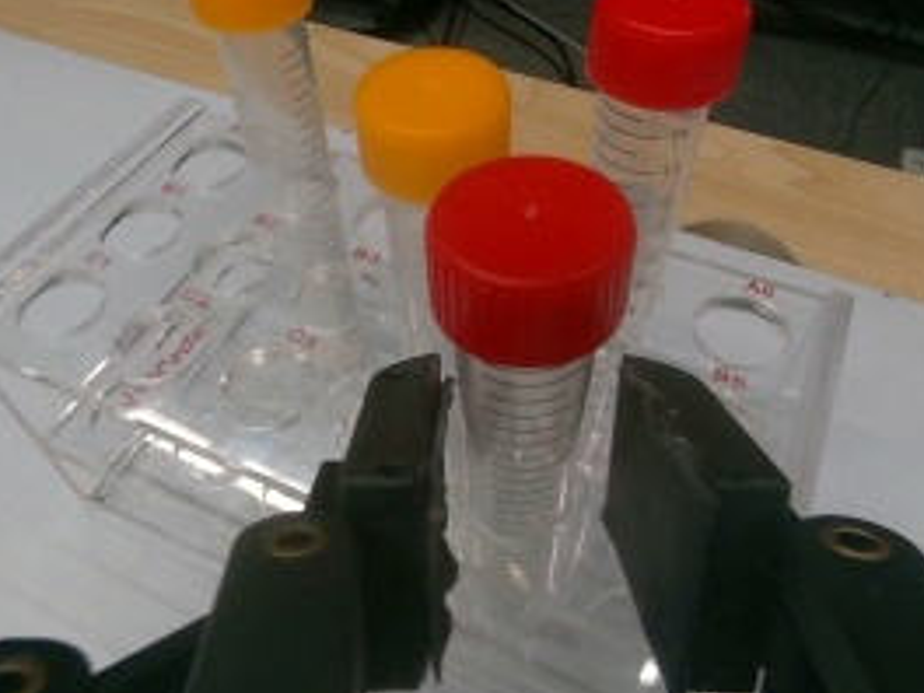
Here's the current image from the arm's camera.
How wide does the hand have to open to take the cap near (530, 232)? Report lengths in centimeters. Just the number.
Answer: 1.9
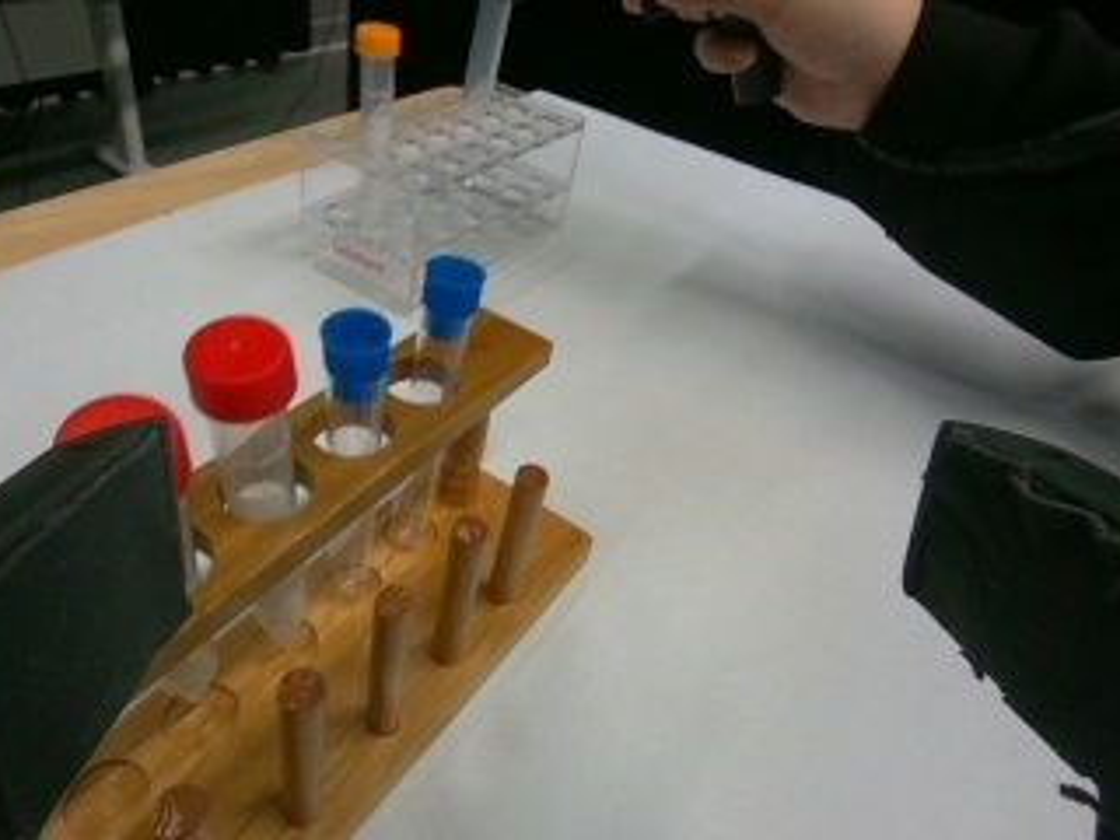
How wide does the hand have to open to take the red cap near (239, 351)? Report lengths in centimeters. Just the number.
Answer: 1.9
